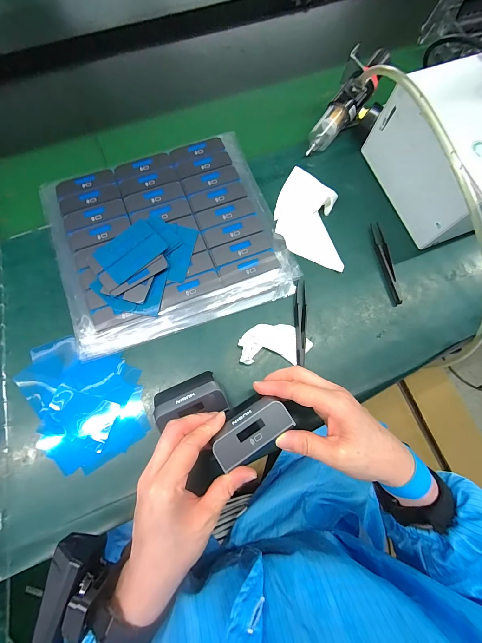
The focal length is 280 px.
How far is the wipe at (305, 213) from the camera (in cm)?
37.2
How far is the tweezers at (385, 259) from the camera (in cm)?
35.3
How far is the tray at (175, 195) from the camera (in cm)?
33.7
